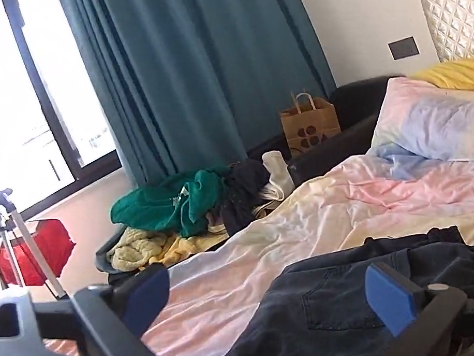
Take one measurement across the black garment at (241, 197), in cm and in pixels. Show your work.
Physical span ≈ 16.1 cm
Edge pixels: (225, 193), (262, 203)
Span in the image = √((262 - 225)² + (203 - 193)²) = 38 px
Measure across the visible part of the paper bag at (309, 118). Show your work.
Physical span ≈ 28.2 cm
Edge pixels: (284, 132), (333, 106)
Span in the image = √((333 - 284)² + (132 - 106)²) = 55 px
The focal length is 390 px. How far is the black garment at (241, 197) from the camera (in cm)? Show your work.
Depth = focal length × physical span / span in the image = 390 × 16.1 / 38 = 165.2 cm
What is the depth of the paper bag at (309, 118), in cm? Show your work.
Depth = focal length × physical span / span in the image = 390 × 28.2 / 55 = 200.0 cm
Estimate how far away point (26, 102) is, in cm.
185.8
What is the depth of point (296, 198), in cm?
109.2
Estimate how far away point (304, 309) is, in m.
0.519
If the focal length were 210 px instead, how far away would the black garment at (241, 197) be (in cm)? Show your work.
Depth = focal length × physical span / span in the image = 210 × 16.1 / 38 = 89.0 cm
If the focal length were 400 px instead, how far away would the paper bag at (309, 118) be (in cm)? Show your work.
Depth = focal length × physical span / span in the image = 400 × 28.2 / 55 = 205.1 cm
